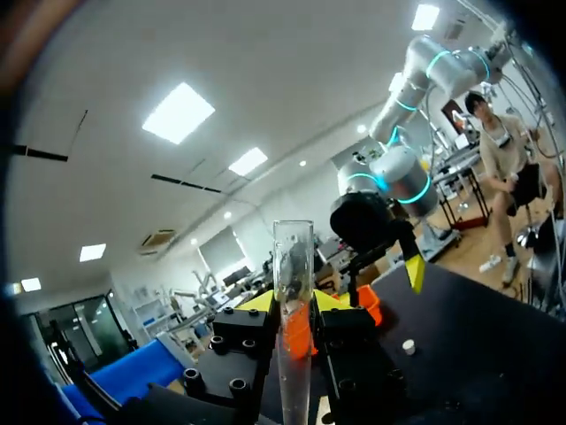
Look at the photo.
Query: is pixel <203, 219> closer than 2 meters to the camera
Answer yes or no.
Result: no
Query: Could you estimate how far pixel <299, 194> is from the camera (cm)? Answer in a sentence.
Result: The camera sees pixel <299, 194> at a depth of 529.4 centimeters.
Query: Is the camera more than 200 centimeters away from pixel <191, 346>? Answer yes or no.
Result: yes
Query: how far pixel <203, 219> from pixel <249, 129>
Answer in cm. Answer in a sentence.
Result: The segment joining pixel <203, 219> and pixel <249, 129> has a length of 259.4 centimeters.
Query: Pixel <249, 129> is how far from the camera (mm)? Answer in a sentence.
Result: In camera coordinates, pixel <249, 129> has a depth of 2348 millimeters.
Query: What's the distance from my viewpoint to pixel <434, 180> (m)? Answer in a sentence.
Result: The estimated depth of pixel <434, 180> from the camera is 1.826 meters.
